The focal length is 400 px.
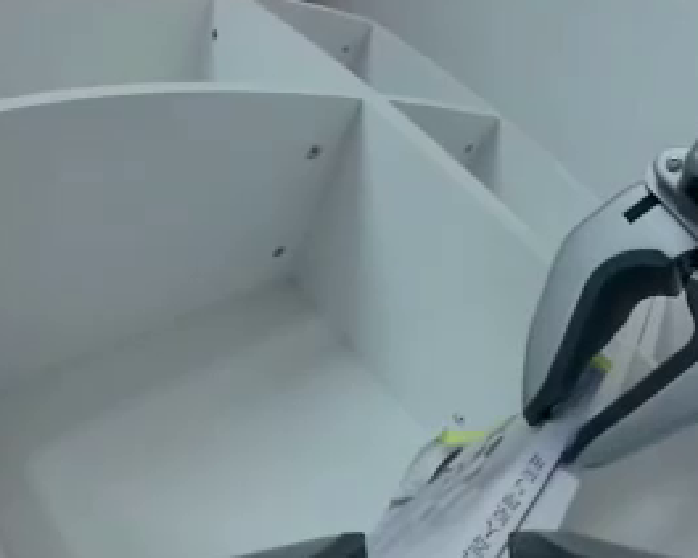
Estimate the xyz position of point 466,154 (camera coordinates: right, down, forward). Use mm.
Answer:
(168, -189, 573)

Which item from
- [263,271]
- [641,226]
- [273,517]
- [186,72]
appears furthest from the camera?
[186,72]

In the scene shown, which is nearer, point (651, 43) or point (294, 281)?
point (294, 281)

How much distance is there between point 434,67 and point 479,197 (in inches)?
16.66

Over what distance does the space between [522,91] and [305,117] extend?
28.23 inches

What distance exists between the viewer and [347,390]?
0.430 m

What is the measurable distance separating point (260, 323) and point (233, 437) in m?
0.137

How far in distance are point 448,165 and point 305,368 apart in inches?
10.04

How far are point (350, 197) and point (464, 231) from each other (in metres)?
0.130

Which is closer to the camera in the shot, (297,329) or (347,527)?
(347,527)

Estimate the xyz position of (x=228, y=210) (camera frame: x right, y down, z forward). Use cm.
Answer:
(-10.7, -6.2, 36.2)

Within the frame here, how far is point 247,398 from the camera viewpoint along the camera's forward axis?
385 mm

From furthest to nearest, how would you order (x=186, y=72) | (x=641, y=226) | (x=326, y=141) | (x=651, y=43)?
(x=651, y=43) > (x=186, y=72) > (x=326, y=141) > (x=641, y=226)

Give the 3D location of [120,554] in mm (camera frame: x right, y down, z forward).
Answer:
(-186, 199, 251)

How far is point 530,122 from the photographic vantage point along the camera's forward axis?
84.2 centimetres

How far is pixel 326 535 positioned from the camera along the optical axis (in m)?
0.311

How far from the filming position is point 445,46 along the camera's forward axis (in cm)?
94.7

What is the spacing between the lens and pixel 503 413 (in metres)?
0.338

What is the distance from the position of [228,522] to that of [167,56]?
560 millimetres

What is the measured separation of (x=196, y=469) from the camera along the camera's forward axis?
0.320 meters

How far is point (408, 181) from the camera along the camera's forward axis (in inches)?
13.88

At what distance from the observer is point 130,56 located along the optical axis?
1.573 feet

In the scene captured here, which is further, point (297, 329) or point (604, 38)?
point (604, 38)
